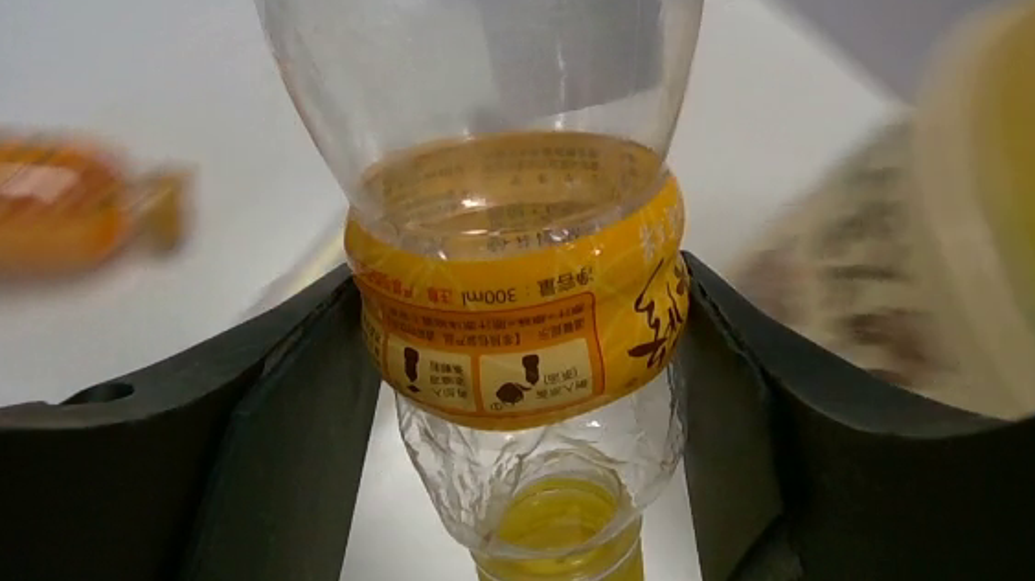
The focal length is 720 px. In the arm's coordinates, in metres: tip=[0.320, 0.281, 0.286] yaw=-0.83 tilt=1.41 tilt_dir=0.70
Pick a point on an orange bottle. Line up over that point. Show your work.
Orange bottle: pixel (57, 208)
Where the gripper would land: (410, 463)
Error right in the picture ≈ -0.179 m
Error up in the picture ≈ 0.093 m
Picture right, in the arm's axes = (cos(yaw), sin(yaw)) = (cos(-0.83), sin(-0.83)) = (0.675, -0.738)
Picture up, in the arm's axes = (-sin(yaw), cos(yaw)) = (0.738, 0.675)
Move = error right × picture right + error up × picture up = -0.179 × (0.675, -0.738) + 0.093 × (0.738, 0.675) = (-0.052, 0.195) m
Target = tip + move = (0.320, 0.281) + (-0.052, 0.195) = (0.268, 0.476) m
Distance to move = √((-0.052)² + 0.195²) = 0.202 m
Already lined up (within 0.02 m)? 0.202 ≥ 0.02, so no
